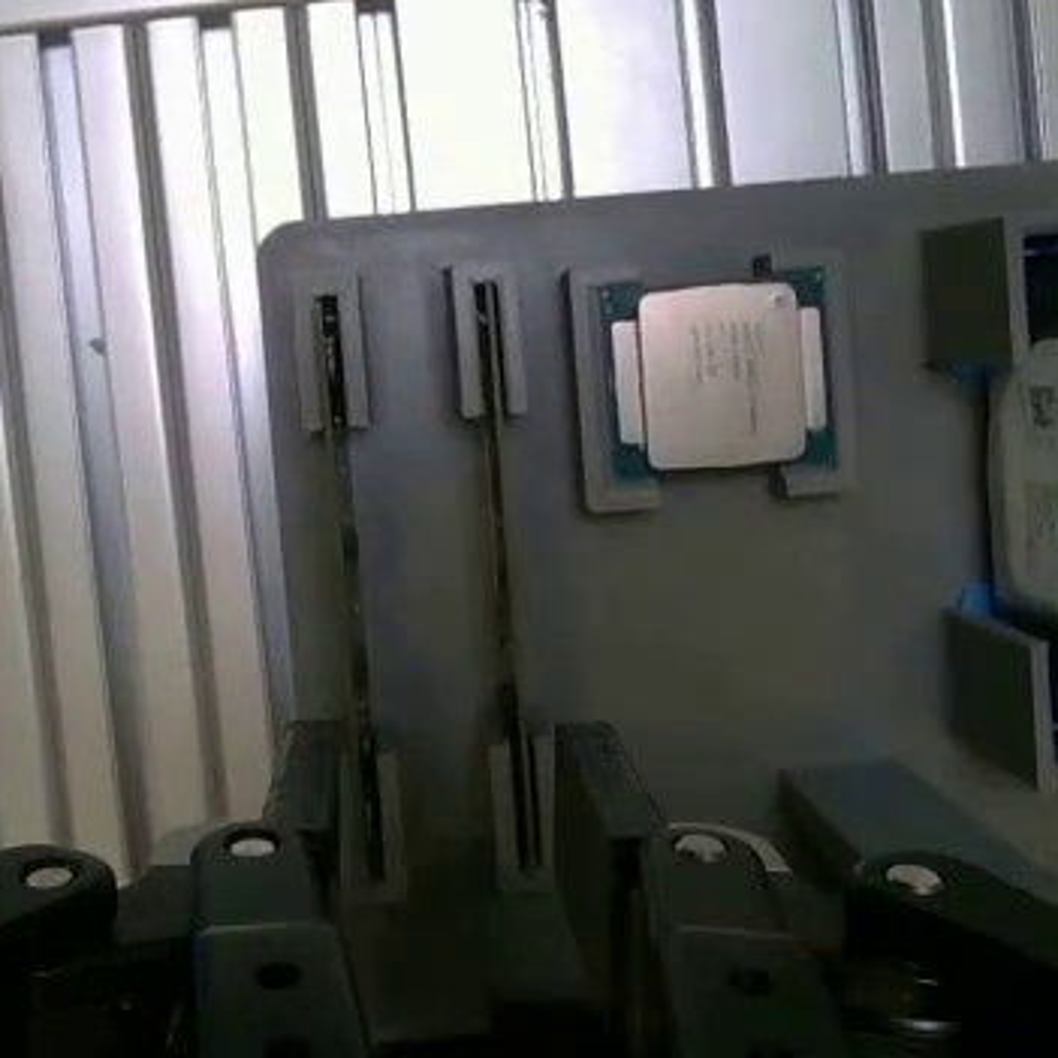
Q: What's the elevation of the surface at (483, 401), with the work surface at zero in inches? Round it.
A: 1
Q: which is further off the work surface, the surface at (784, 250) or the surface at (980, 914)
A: surface at (980, 914)
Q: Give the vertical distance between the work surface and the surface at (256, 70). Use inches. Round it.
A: 0
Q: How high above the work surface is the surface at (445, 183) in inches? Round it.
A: 0
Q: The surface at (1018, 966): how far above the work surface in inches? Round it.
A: 8
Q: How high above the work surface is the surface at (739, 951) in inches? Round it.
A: 8
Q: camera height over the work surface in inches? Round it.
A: 12
